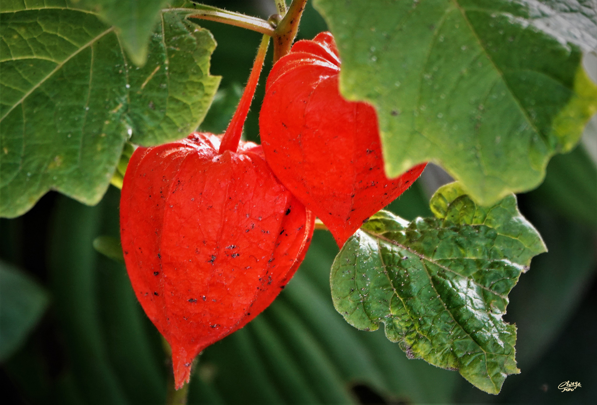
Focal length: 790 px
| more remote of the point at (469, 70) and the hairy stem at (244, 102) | the hairy stem at (244, 102) |
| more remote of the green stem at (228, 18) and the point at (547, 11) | the green stem at (228, 18) |
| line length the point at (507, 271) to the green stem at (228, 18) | 8.5 centimeters |
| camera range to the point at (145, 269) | 16.6 centimeters |
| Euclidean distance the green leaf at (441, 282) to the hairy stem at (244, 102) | 6.0 centimeters |
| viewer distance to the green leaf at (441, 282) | 17.9 centimeters |
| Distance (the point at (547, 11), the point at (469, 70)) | 2.0 centimeters |
